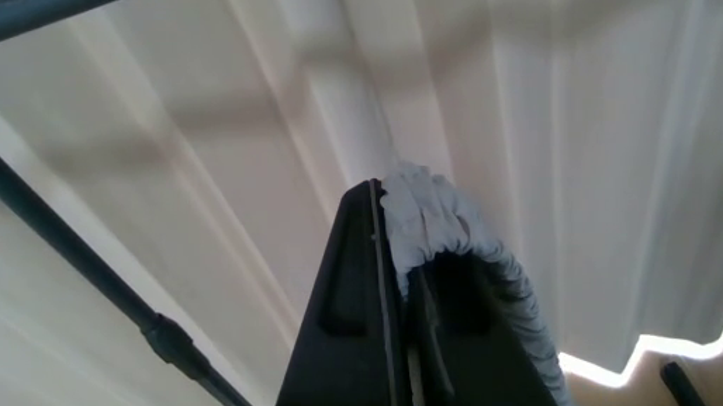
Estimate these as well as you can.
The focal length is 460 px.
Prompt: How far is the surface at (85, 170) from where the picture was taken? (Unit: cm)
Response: 58 cm

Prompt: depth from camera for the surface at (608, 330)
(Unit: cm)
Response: 98 cm

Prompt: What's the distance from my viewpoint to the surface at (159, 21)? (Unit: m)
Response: 0.47 m

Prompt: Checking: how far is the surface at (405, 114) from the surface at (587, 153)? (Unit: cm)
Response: 29 cm

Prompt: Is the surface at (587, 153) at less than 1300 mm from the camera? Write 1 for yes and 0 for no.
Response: 1

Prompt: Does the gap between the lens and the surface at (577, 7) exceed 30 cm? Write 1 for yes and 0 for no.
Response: 1

